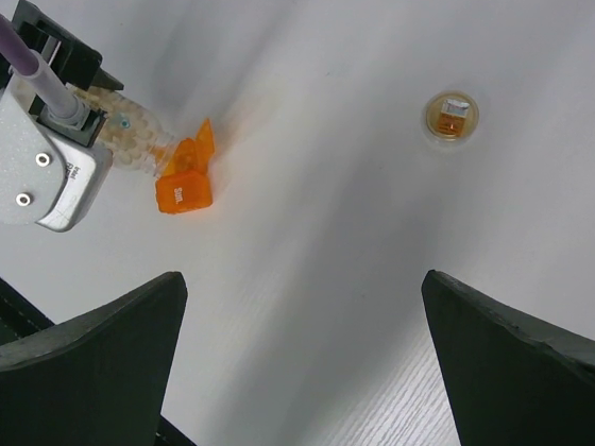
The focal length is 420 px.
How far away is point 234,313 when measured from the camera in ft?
1.11

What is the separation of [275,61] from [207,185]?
12.1 centimetres

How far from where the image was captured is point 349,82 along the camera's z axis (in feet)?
1.11

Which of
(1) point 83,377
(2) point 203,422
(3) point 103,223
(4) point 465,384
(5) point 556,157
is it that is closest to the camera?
(1) point 83,377

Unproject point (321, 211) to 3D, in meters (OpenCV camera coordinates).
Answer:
(0.019, -0.009, 0.330)

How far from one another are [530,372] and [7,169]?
0.655 feet

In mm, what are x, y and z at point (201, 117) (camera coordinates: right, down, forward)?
(-84, -92, 367)

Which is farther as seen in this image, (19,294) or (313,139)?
(19,294)

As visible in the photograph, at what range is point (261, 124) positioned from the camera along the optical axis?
35.2 cm

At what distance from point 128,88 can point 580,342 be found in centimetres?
40.3

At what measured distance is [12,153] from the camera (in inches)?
6.85

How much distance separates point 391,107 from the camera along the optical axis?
326 millimetres

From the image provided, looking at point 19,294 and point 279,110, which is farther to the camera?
point 19,294

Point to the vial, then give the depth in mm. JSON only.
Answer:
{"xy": [132, 146], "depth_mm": 314}

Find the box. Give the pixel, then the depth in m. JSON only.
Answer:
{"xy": [183, 183], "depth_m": 0.338}

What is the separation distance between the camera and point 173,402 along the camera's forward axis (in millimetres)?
342

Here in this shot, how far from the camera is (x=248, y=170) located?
0.35m

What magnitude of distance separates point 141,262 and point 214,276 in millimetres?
69

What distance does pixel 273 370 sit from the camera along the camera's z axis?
0.32m
